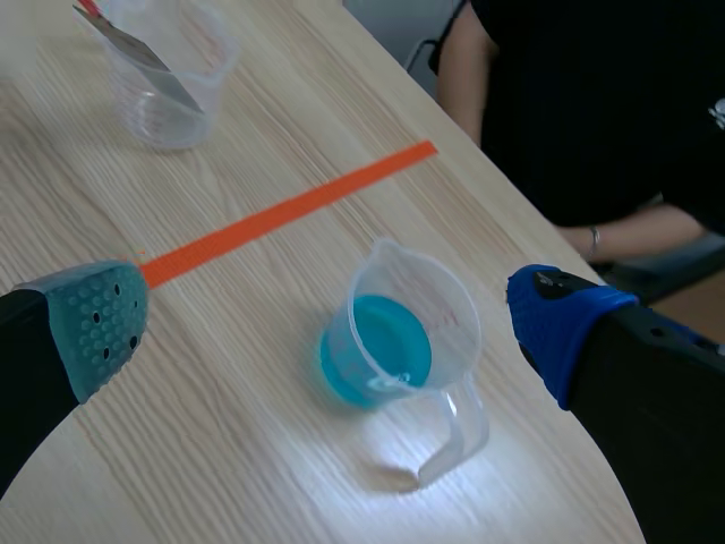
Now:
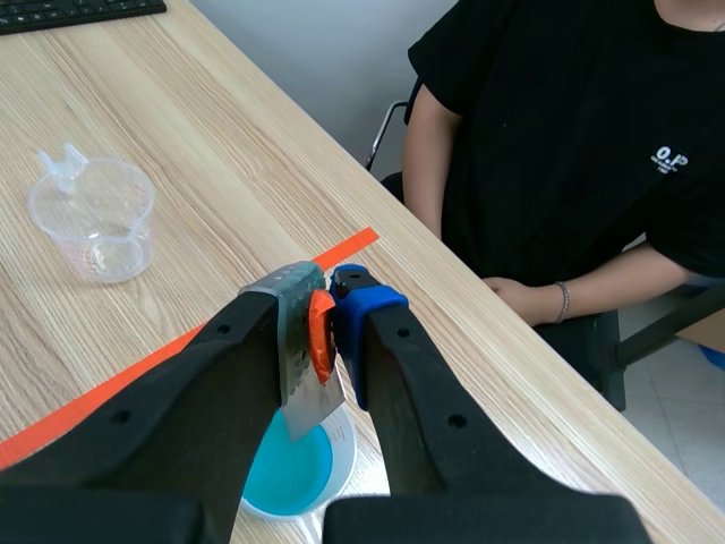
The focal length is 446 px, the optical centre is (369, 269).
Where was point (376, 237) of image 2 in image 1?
[435, 151]
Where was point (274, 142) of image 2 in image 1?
[328, 41]
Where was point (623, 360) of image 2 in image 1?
hidden
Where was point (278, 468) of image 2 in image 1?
hidden
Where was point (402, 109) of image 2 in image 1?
[430, 47]
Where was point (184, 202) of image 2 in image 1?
[238, 82]
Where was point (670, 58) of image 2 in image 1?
out of view
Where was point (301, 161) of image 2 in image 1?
[357, 65]
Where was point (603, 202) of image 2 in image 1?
[644, 149]
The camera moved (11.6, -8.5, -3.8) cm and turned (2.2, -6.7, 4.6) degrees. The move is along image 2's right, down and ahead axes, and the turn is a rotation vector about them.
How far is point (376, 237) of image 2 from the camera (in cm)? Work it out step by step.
Match in image 1: (435, 151)
Lens distortion: small
With the camera's turn undone = (435, 151) rotated by (-2.2, 6.7, -4.6) degrees = (479, 160)
Parallax in x = 479 - 376 = 103 px
Pixels from centre = 479 - 369 = 110 px
Depth = (focal length * move right - pixels from centre * move ahead) / parallax = (446 * 11.6 - 110 * (-3.8)) / 103 = (5173.6 - (-418)) / 103 = 5591.6 / 103 = 54.3 cm
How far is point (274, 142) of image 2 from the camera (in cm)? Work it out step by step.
Match in image 1: (328, 41)
Lens distortion: small
With the camera's turn undone = (328, 41) rotated by (-2.2, 6.7, -4.6) degrees = (363, 65)
Parallax in x = 363 - 274 = 89 px
Pixels from centre = 363 - 369 = -6 px
Depth = (focal length * move right - pixels from centre * move ahead) / parallax = (446 * 11.6 - (-6) * (-3.8)) / 89 = (5173.6 - 22.8) / 89 = 5150.8 / 89 = 57.9 cm
